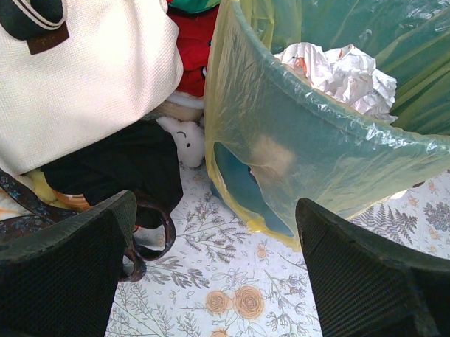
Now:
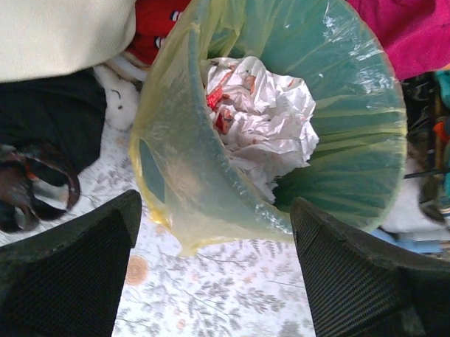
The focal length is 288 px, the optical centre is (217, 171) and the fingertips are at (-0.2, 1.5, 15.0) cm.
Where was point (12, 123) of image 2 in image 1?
[103, 177]
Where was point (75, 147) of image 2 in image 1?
[160, 188]
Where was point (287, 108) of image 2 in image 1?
[347, 77]
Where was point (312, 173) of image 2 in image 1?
[407, 124]
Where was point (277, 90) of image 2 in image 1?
[330, 63]
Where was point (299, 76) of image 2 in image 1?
[345, 44]
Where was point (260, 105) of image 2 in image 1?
[318, 82]
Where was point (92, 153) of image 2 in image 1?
[176, 192]
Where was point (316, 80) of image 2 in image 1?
[365, 37]
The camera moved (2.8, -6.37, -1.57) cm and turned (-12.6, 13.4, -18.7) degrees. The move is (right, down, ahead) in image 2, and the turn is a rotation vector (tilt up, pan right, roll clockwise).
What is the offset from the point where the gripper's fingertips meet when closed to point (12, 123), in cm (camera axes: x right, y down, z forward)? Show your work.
Same point in image 1: (103, 177)
Lens distortion: small
Corrected for the turn = (103, 177) rotated by (12.6, -13.4, 18.7) degrees = (26, 54)
Disparity in y = 54 − 123 = -69 px
Pixels from centre = 54 − 171 = -117 px
Depth = (focal length × move down − pixels from centre × move ahead) ÷ disparity = (288 × (-6.37) − (-117) × (-1.57)) ÷ (-69) = (-1834.56 − 183.69) ÷ (-69) = -2018.25 ÷ (-69) = 29.2 cm
Right of the camera ≈ -21.1 cm
Down from the camera ≈ -4.9 cm
From the fingertips = (right, down, depth) − fingertips = (-21.1, -4.9, 29.2) − (-0.2, 1.5, 15.0) = (-20.9, -6.4, 14.2) cm
Would closing now pinch that exact spot? no
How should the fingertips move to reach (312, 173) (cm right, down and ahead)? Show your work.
Same point in image 1: (407, 124)
Lens distortion: small
Corrected for the turn = (407, 124) rotated by (12.6, -13.4, 18.7) degrees = (341, 116)
Disparity in y = 116 − 173 = -57 px
Pixels from centre = 116 − 171 = -55 px
Depth = (focal length × move down − pixels from centre × move ahead) ÷ disparity = (288 × (-6.37) − (-55) × (-1.57)) ÷ (-57) = (-1834.56 − 86.35) ÷ (-57) = -1920.91 ÷ (-57) = 33.7 cm
Right of the camera = (x − centre x) × depth ÷ focal length = (312 − 217) × 33.7 ÷ 288 = 11.1 cm
Down from the camera = (y − centre y) × depth ÷ focal length = (173 − 171) × 33.7 ÷ 288 = 0.2 cm
From the fingertips = (right, down, depth) − fingertips = (11.1, 0.2, 33.7) − (-0.2, 1.5, 15.0) = (11.3, -1.3, 18.7) cm
Would closing now pinch that exact spot? no
